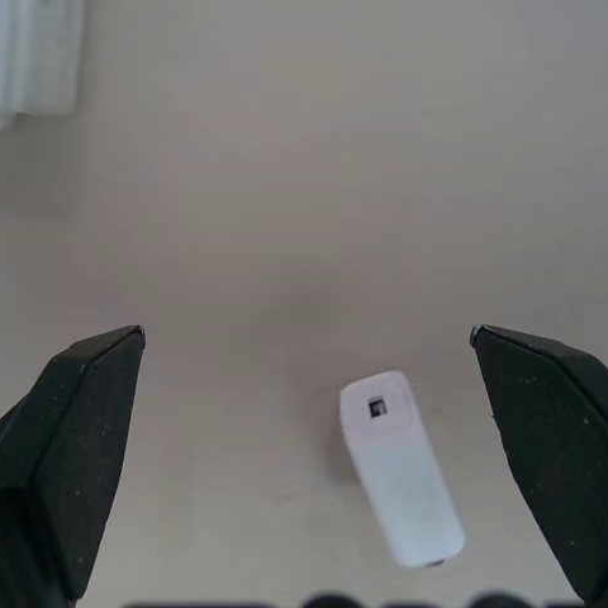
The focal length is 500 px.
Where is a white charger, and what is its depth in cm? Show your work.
Position in the image: (402, 484)
Endpoints: (365, 379), (433, 564)
Span in the image = √((433 − 365)² + (564 − 379)²) = 197 px
True span ≈ 6.1 cm
Distance from the camera = focal length × true span ÷ span in the image = 500 × 6.1 ÷ 197 = 15.5 cm
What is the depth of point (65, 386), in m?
0.070
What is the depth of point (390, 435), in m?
0.146
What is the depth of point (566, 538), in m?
0.073
